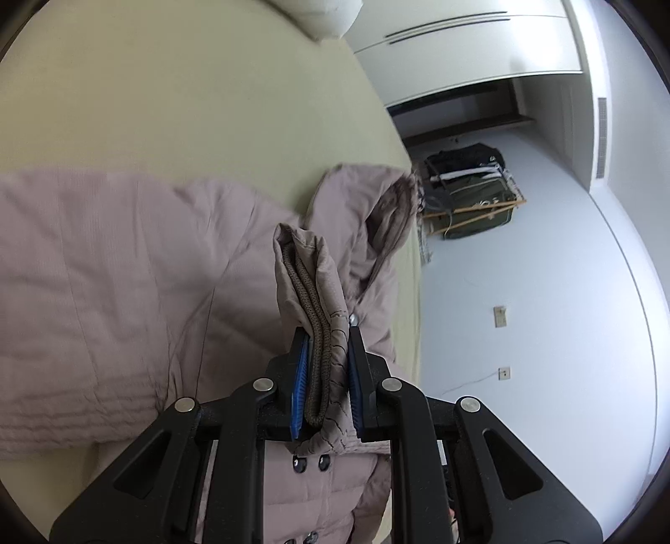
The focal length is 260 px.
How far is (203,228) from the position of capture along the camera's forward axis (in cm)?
20.3

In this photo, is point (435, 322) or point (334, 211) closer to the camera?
point (334, 211)

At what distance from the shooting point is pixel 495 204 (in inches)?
77.93

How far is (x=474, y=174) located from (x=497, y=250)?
73.6 centimetres

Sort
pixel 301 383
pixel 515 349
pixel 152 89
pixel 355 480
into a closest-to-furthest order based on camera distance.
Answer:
1. pixel 301 383
2. pixel 152 89
3. pixel 355 480
4. pixel 515 349

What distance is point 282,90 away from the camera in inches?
14.79

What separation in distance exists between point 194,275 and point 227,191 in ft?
0.317

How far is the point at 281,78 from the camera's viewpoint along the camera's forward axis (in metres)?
0.375

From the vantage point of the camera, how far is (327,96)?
54.0 centimetres

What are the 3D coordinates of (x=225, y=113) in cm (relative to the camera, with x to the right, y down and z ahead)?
(-13.1, -19.5, 25.8)

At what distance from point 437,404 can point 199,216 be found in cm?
21.7

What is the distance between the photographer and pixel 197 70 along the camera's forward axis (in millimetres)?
216

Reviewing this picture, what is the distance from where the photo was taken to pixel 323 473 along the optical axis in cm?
25.8

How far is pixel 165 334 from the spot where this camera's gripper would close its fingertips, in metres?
0.123

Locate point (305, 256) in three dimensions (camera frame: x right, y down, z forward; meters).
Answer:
(-0.012, -0.007, 0.126)

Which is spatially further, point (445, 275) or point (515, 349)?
point (445, 275)

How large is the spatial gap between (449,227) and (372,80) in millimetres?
1488

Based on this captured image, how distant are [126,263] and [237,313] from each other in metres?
0.107

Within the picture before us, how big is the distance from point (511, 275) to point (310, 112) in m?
2.108

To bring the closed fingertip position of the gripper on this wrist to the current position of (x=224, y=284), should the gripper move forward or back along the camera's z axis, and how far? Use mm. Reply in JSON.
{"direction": "forward", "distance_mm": 84}

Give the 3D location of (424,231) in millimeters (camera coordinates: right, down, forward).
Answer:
(909, -391, 2393)

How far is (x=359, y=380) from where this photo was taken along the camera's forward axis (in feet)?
0.276

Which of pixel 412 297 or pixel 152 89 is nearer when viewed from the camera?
pixel 152 89

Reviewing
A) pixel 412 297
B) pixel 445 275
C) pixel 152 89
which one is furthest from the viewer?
pixel 445 275

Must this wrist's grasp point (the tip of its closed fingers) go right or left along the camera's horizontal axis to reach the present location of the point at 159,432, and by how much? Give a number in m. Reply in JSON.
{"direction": "left", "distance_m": 0.049}

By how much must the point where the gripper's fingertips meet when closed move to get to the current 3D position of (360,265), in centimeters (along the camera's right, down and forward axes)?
(4.9, -4.5, 29.5)

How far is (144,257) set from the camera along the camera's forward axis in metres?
0.151
